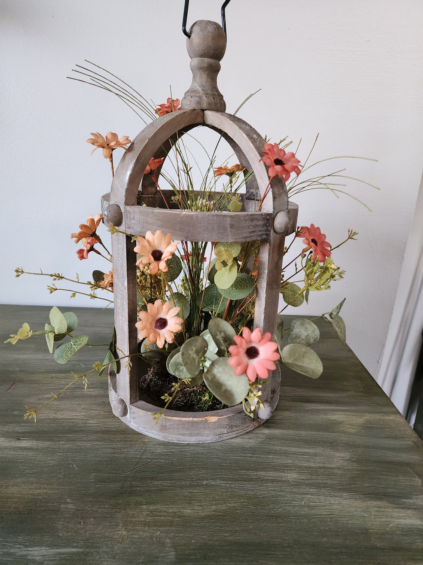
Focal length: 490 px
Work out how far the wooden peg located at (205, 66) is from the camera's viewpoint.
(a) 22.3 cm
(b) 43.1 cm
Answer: b
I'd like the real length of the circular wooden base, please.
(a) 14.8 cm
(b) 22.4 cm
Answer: a
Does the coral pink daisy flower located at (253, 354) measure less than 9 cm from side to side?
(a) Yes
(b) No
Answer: a
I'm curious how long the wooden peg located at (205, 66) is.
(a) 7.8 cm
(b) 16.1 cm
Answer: a
